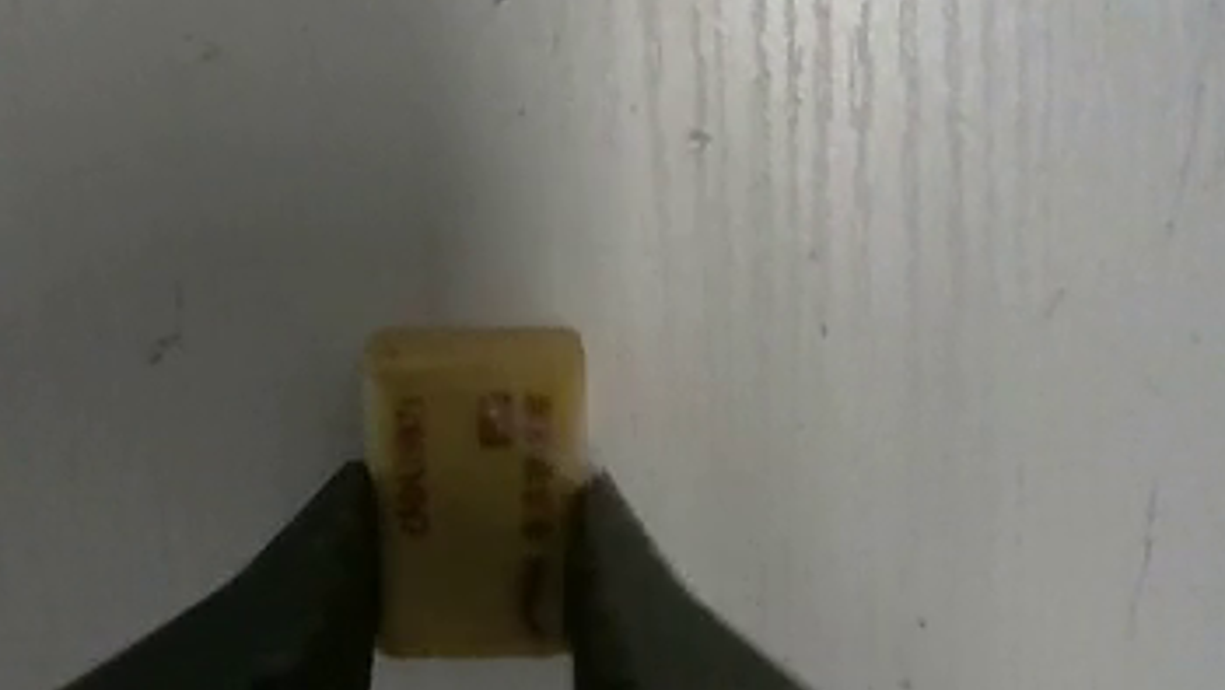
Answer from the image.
Can you estimate how wide the tan block @ (474, 481) actually is, in inches?

0.8 in

What is the maximum extent of the tan block @ (474, 481), in inches?

1.3 in

distance camera the tan block @ (474, 481)
(in inches)

5.3 in

